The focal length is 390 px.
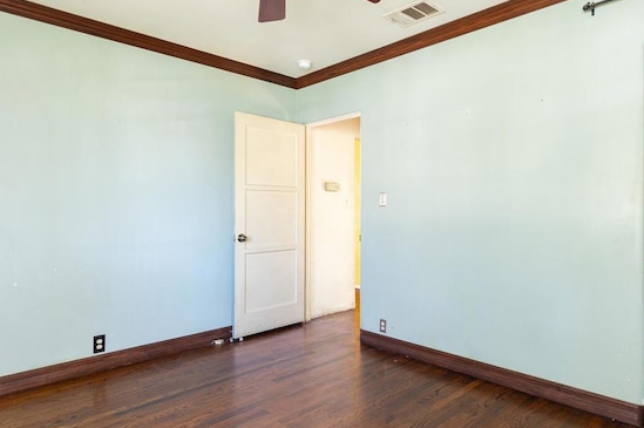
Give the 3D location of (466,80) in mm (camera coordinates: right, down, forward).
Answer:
(1140, -1054, 2969)

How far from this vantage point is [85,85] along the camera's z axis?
10.3 ft

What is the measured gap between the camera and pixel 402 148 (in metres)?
3.43

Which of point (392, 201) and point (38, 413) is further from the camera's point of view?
point (392, 201)

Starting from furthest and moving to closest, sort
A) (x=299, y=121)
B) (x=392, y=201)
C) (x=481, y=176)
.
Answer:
(x=299, y=121)
(x=392, y=201)
(x=481, y=176)

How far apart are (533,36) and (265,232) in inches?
114

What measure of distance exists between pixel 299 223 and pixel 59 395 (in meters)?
2.50

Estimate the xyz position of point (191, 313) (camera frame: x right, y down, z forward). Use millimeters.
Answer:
(-1212, 933, 3691)

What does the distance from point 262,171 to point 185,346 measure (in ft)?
5.96

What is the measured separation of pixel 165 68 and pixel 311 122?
5.06ft

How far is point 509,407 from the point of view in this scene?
7.98 ft

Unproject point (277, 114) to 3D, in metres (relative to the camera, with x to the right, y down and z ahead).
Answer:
(-0.49, -1.12, 4.36)

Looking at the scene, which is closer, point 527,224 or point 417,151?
point 527,224

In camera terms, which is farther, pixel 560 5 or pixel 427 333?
pixel 427 333

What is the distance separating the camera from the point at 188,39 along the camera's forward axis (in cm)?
343

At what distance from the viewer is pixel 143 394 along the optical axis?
275 cm

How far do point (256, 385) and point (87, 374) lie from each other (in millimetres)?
1370

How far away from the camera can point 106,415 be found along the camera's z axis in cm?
248

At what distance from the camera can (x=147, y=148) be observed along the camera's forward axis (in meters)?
3.44

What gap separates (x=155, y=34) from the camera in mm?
3350

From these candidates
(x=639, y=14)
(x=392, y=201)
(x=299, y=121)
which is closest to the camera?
(x=639, y=14)

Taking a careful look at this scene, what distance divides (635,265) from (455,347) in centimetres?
137

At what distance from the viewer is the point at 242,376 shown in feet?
9.83
